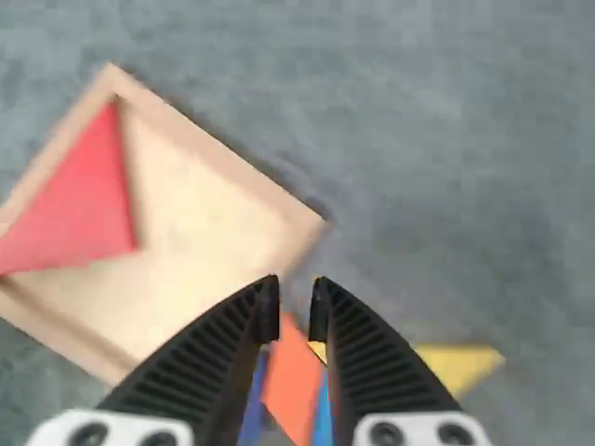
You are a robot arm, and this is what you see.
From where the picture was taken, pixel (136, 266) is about 20 cm away.
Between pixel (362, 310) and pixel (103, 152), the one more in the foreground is pixel (362, 310).
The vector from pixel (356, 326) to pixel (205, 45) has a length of 15 cm.
